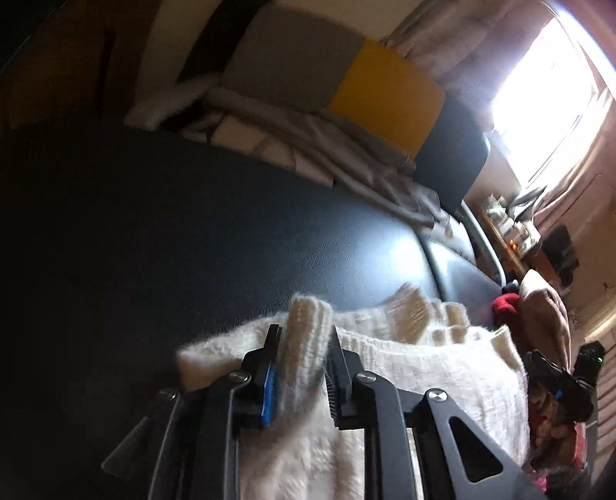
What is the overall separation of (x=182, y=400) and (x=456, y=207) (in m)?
1.235

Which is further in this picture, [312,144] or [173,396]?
[312,144]

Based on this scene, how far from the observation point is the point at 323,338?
4.30 inches

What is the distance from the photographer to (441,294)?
36.4cm

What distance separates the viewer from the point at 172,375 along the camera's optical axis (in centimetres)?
13.8

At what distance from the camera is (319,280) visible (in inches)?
10.24

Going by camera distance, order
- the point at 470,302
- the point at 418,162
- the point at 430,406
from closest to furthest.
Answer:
the point at 430,406 → the point at 470,302 → the point at 418,162

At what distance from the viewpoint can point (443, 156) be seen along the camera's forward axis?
32.32 inches

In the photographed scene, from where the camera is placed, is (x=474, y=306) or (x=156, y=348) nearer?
(x=156, y=348)

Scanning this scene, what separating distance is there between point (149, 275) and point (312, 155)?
56.3 centimetres

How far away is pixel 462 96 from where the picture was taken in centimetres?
65.6

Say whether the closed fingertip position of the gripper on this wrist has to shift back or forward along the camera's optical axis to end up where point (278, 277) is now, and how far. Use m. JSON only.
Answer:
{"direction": "forward", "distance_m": 0.107}

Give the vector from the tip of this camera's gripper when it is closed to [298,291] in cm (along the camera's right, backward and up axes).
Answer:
(-0.5, -10.7, 1.0)

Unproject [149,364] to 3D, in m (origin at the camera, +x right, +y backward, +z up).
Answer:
(-0.111, -0.134, -0.070)

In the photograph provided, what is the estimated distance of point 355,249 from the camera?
321 millimetres

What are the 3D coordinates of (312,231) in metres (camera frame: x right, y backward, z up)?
(0.010, -0.301, 0.045)

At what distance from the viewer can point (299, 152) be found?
60.7 cm

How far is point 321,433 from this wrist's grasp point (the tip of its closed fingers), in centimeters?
7.9

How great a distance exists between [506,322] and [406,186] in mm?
602

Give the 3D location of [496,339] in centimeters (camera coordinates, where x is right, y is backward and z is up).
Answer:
(30.7, -27.6, -11.6)

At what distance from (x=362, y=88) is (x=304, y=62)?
230 millimetres

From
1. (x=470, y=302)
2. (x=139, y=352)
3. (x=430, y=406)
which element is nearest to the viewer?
(x=430, y=406)

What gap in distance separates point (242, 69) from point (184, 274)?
0.817 m

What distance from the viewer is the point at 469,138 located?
0.772 metres

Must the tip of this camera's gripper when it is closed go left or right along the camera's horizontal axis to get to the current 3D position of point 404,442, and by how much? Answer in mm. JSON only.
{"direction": "right", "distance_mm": 27}

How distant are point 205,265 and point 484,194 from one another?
1.713 meters
